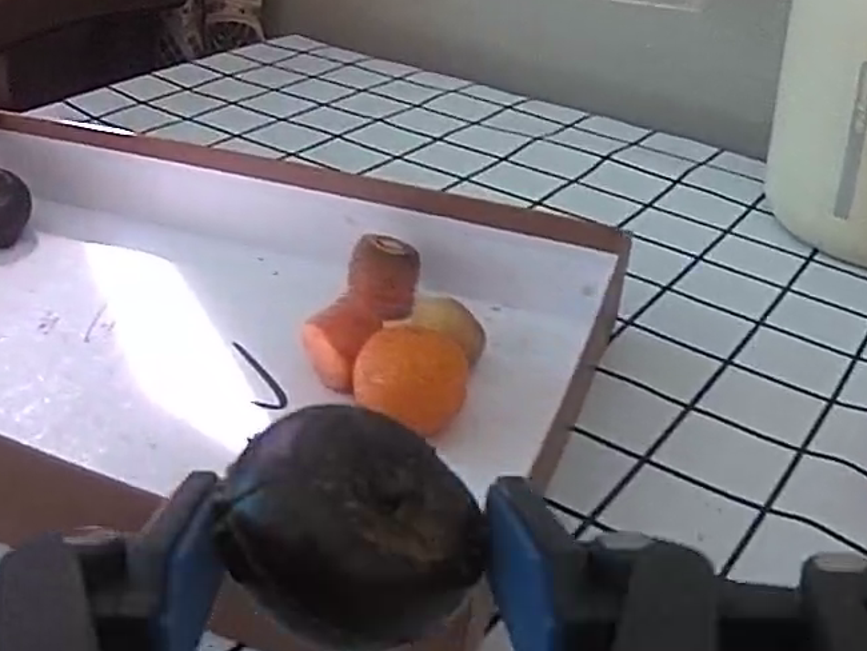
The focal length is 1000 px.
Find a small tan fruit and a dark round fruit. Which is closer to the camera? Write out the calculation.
Small tan fruit: pixel (446, 315), depth ≈ 36.3 cm
Dark round fruit: pixel (350, 532), depth ≈ 12.5 cm
Depths: 12.5 < 36.3
Closer: dark round fruit
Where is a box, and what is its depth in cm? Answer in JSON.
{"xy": [112, 358], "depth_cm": 37.4}
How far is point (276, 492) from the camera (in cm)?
13.0
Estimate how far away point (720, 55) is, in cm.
60.2
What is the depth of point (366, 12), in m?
0.787
